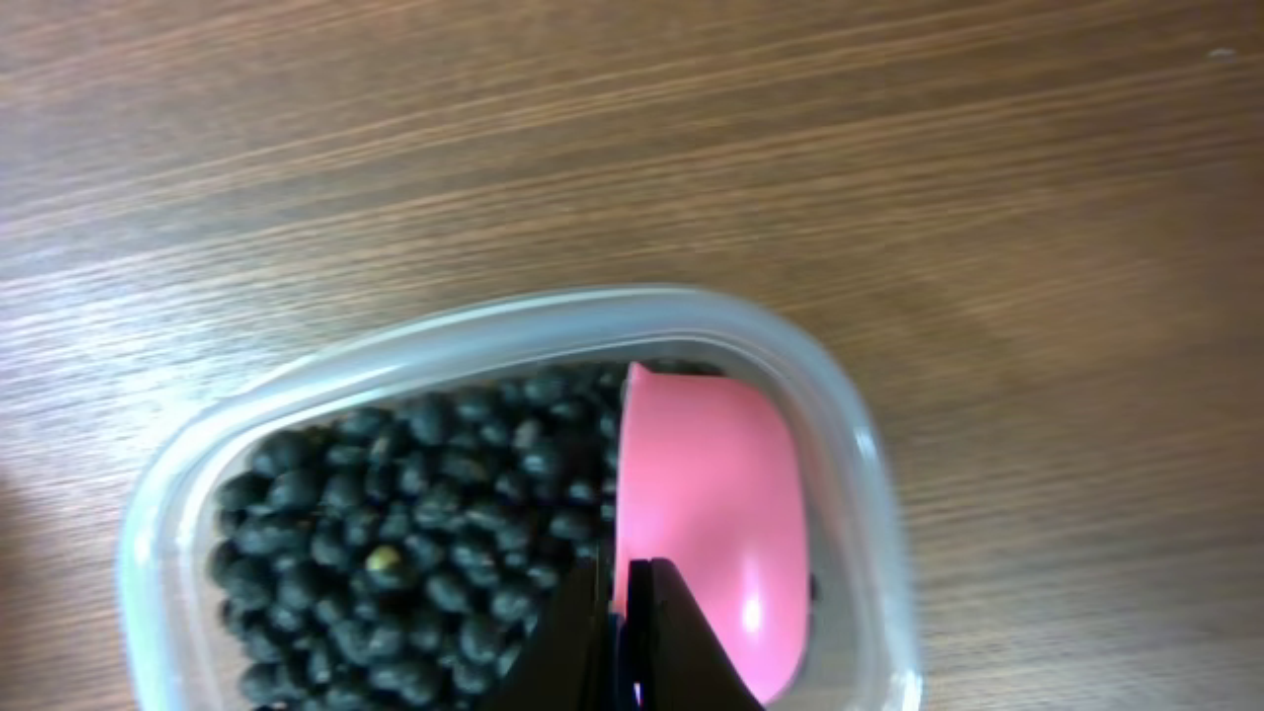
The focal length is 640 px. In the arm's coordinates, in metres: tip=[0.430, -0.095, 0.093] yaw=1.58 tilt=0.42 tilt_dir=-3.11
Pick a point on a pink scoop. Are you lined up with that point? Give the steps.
Pink scoop: at (708, 512)
Spot straight below the gripper: (631, 461)
Error right in the image ≈ 0.016 m
Error up in the image ≈ 0.004 m
Image right, in the arm's axes = (cos(yaw), sin(yaw)) = (cos(1.58), sin(1.58)) = (-0.009, 1.000)
Image up, in the arm's axes = (-sin(yaw), cos(yaw)) = (-1.000, -0.009)
Move = error right * image right + error up * image up = 0.016 * (-0.009, 1.000) + 0.004 * (-1.000, -0.009) = (-0.004, 0.016) m
Target = tip + move = (0.430, -0.095) + (-0.004, 0.016) = (0.426, -0.079) m
Distance to move = sqrt((-0.004)^2 + 0.016^2) = 0.016 m
Lined up (within 0.02 m)? 0.016 < 0.02, so yes
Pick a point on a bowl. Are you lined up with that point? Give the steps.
Bowl: at (484, 342)
Spot straight below the gripper: (631, 461)
Error right in the image ≈ -0.046 m
Error up in the image ≈ 0.036 m
Image right, in the arm's axes = (cos(yaw), sin(yaw)) = (cos(1.58), sin(1.58)) = (-0.009, 1.000)
Image up, in the arm's axes = (-sin(yaw), cos(yaw)) = (-1.000, -0.009)
Move = error right * image right + error up * image up = -0.046 * (-0.009, 1.000) + 0.036 * (-1.000, -0.009) = (-0.036, -0.046) m
Target = tip + move = (0.430, -0.095) + (-0.036, -0.046) = (0.394, -0.141) m
Distance to move = sqrt((-0.036)^2 + (-0.046)^2) = 0.058 m
Lined up (within 0.02 m)? 0.058 >= 0.02, so no
